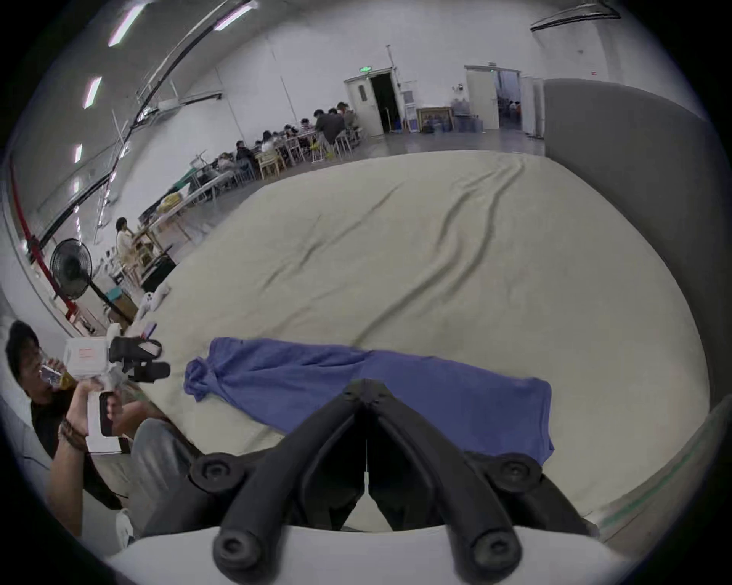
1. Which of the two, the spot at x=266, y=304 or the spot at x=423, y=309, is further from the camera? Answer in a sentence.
The spot at x=266, y=304 is the more distant one.
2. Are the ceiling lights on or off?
The ceiling lights are on.
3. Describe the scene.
A black gripper is held over a large surface covered in pale, wrinkled fabric, with a piece of blue cloth lying in front of it. At the left, a seated person is drinking and holding a white and black device. Behind them is a big white-walled room where a group of people sit around tables near the far wall.
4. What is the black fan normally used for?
It is used to blow air and keep people cool.
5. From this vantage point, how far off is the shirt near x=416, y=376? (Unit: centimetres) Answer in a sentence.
I'd estimate 23.1cm.
